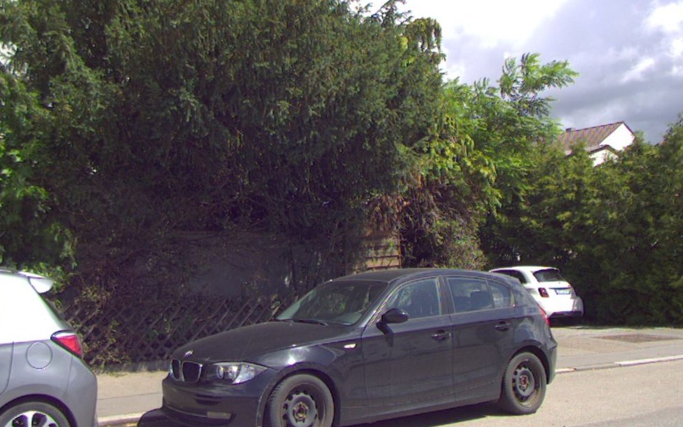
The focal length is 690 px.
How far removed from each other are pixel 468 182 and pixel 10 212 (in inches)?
298

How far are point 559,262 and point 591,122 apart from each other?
43537mm

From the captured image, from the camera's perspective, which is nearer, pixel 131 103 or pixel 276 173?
pixel 131 103

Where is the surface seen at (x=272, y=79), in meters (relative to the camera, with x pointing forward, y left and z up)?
(8.26, 0.84, 1.54)

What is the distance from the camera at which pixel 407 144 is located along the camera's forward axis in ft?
39.1

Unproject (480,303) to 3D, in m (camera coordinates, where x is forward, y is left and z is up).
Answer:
(7.28, -1.40, -0.89)

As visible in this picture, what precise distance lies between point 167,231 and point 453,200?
524 centimetres

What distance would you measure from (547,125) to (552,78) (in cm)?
93

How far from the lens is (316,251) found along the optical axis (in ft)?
34.1

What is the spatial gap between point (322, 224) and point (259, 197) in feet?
3.55

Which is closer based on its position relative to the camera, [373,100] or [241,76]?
[241,76]

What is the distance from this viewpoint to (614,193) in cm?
1825

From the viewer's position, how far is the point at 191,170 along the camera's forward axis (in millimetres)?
9080

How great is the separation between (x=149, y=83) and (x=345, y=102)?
2.35 metres

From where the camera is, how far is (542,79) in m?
14.7

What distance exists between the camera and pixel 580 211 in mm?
18942

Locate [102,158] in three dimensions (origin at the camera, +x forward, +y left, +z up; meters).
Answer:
(8.23, 2.94, 0.66)

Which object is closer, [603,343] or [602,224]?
[603,343]

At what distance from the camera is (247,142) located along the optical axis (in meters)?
9.08

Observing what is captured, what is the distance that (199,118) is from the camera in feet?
26.8

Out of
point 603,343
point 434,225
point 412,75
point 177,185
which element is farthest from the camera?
point 603,343

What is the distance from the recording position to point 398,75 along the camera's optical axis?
9.69 m

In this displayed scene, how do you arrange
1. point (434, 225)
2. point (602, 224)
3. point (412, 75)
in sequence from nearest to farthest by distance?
point (412, 75) → point (434, 225) → point (602, 224)
